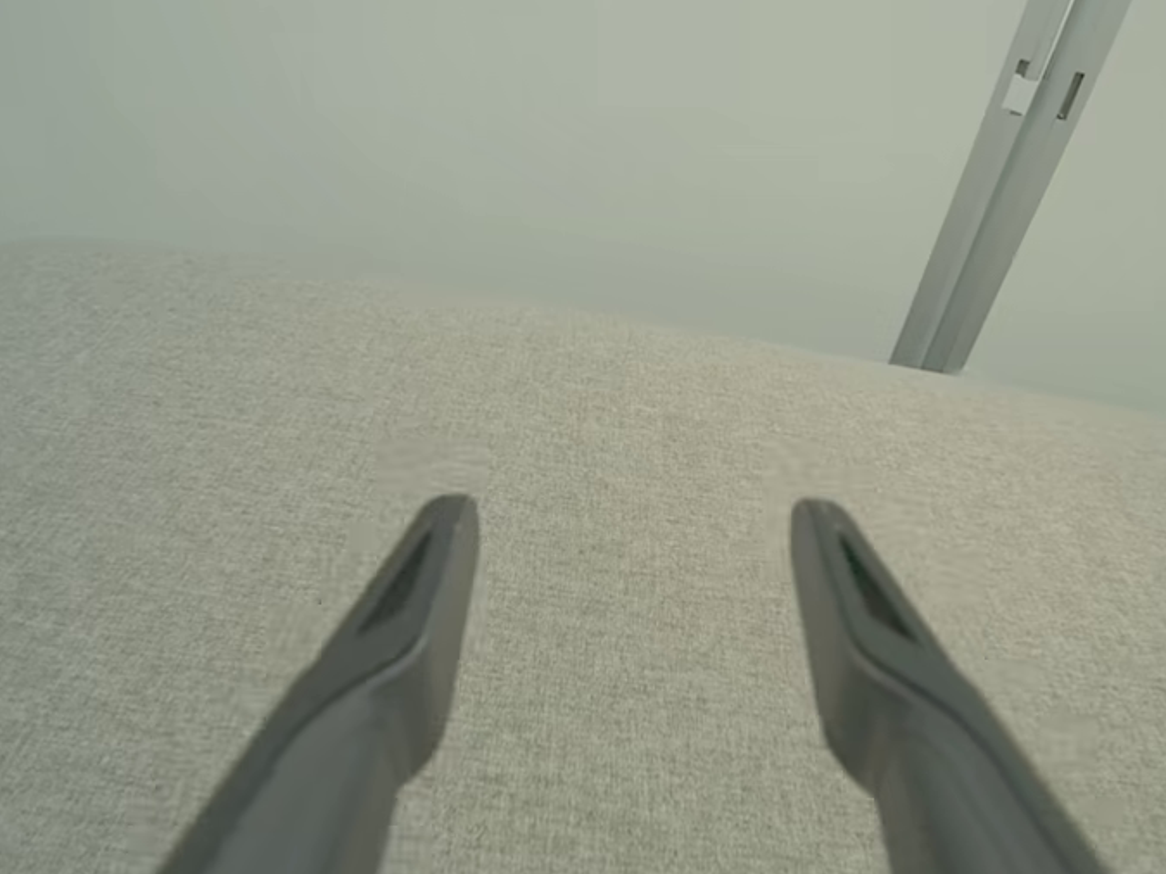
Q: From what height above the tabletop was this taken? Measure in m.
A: The lens's height over the tabletop is 0.182 m.
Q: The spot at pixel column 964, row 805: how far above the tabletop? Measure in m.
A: Relative to the tabletop, the height of the spot at pixel column 964, row 805 is 0.125 m.
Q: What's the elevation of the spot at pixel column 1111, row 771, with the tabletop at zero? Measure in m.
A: Measured up from the tabletop, the spot at pixel column 1111, row 771 is at 0.000 m.
